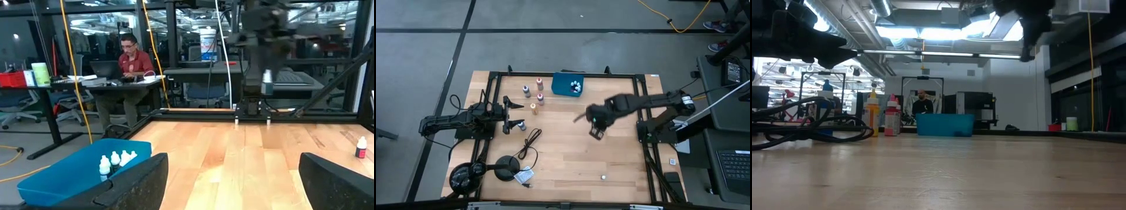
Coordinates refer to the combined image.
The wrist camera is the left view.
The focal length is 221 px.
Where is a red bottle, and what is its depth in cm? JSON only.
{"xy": [361, 147], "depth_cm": 49.5}
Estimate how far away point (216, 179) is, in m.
0.432
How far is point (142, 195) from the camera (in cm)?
7.8
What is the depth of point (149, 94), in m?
2.231
